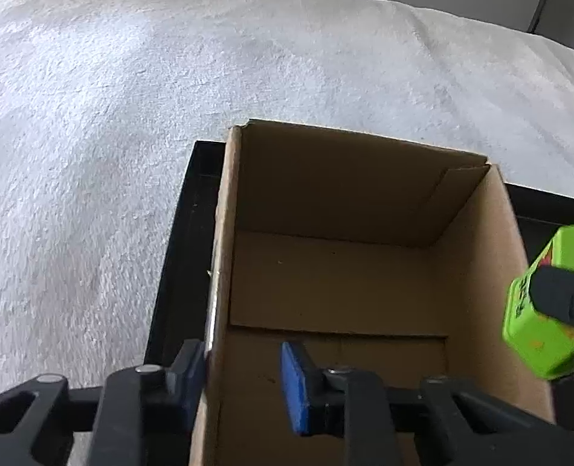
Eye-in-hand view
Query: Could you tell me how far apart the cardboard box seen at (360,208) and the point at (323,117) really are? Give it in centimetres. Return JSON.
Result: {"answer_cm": 16.4}
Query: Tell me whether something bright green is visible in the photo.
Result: Yes, there is something bright green at the right edge.
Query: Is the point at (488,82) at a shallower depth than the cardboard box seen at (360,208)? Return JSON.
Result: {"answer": false}
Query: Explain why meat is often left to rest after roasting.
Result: Resting helps the meat keep more of its juices when it is cut.
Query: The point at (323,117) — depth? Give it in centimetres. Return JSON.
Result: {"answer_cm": 41.2}
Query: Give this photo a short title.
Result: Looking into an open box
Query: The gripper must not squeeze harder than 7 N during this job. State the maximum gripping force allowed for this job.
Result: 7 N
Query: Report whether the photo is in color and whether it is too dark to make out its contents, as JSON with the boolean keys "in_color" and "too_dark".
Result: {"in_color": true, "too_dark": false}
